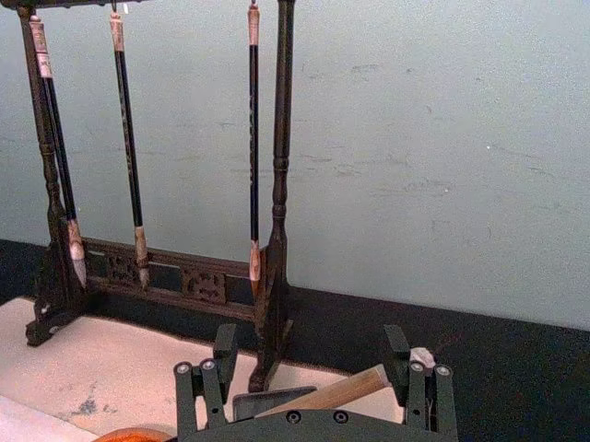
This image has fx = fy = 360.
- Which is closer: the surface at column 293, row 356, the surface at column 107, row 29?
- The surface at column 293, row 356.
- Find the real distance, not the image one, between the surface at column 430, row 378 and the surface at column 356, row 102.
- 34.4 cm.
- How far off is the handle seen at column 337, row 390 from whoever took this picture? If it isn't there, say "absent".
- 21.7 cm.
